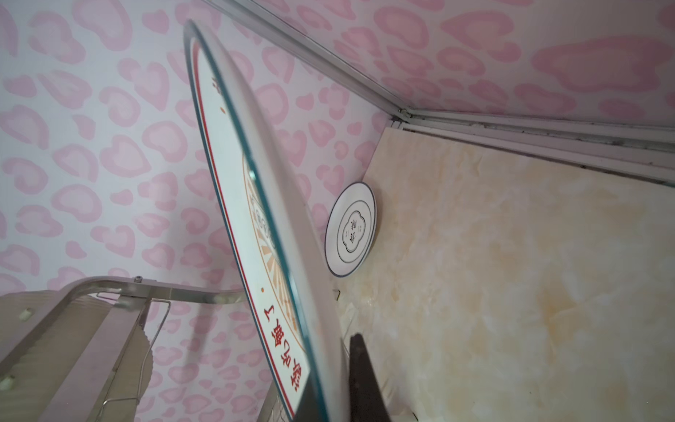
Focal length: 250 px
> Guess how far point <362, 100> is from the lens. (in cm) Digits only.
54.5
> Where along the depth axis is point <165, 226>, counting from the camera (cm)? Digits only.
51.6
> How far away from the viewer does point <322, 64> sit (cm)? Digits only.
46.9
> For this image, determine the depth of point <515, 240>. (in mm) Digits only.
263
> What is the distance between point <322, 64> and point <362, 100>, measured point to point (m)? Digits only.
0.119
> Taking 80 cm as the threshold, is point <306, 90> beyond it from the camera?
No.
